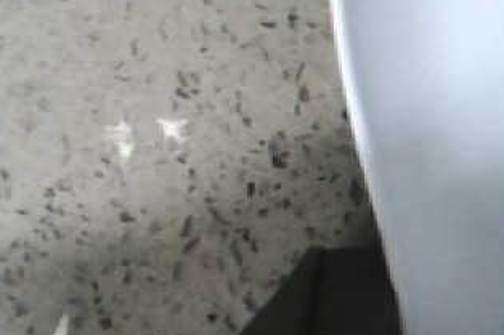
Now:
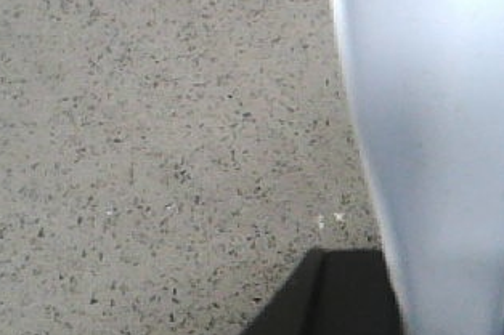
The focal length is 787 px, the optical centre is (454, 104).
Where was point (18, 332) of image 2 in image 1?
out of view
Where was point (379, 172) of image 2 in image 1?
moved
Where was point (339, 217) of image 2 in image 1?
[180, 119]
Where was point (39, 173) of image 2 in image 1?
out of view
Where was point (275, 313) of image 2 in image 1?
on the gripper
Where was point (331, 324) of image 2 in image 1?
on the gripper
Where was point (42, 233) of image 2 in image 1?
out of view
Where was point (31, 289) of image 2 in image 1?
out of view
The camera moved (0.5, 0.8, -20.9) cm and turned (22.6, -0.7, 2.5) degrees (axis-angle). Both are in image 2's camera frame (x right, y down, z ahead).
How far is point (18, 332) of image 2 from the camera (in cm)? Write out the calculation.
Same point in image 1: out of view, so can't triangulate
Depth ≈ 31.9 cm
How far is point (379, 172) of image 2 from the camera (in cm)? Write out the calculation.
Same point in image 1: it moved, so can't triangulate
Depth ≈ 10.1 cm
